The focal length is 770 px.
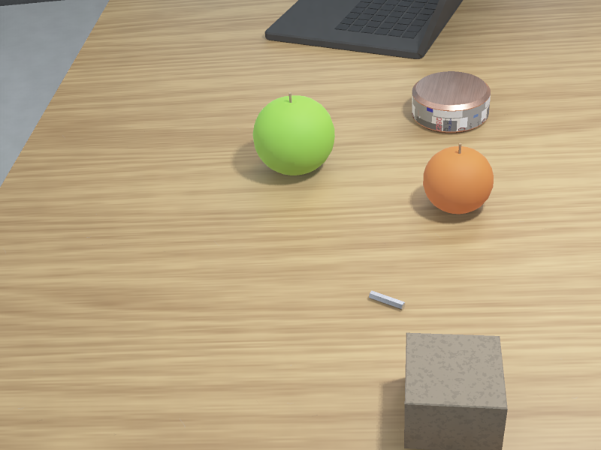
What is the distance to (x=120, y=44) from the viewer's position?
1.09m

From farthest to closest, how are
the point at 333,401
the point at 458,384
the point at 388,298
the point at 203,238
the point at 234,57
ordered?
the point at 234,57, the point at 203,238, the point at 388,298, the point at 333,401, the point at 458,384

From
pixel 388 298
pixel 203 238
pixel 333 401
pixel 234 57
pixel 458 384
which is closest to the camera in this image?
pixel 458 384

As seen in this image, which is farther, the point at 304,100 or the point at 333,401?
the point at 304,100

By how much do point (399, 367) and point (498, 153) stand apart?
31.1 centimetres

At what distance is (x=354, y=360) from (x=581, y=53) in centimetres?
57.4

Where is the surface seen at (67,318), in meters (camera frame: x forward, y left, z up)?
(0.658, 0.198, -0.079)

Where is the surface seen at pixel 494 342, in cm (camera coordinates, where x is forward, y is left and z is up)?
(53.6, -13.4, -8.1)

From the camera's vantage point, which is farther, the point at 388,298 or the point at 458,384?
the point at 388,298

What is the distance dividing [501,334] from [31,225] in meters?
0.46

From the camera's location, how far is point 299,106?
2.493 feet

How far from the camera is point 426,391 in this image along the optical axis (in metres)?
0.51

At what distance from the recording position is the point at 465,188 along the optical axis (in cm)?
69.1

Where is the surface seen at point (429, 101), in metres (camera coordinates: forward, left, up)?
(0.829, -0.138, 0.132)

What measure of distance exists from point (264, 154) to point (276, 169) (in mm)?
20

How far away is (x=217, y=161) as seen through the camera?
83.2 centimetres

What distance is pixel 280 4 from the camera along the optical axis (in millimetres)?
1156

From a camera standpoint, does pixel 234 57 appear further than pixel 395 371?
Yes

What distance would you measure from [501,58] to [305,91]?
0.25 m

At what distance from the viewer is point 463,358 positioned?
52.7 centimetres

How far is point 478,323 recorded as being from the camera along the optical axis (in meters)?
0.62

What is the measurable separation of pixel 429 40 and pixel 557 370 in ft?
1.69

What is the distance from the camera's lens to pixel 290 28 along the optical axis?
41.62 inches
